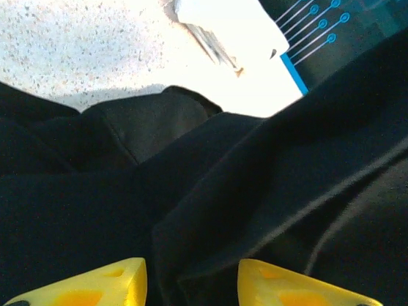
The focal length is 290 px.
> Shift needed to aim at the black t-shirt seen at column 196, row 206, excluding any forward motion (cm)? No need to be exact.
0 centimeters to the right, 2 centimeters up
> Is the smaller white cloth garment seen at column 225, row 22 within a radius of 60 centimeters around the gripper fingertips? (yes/no)
yes
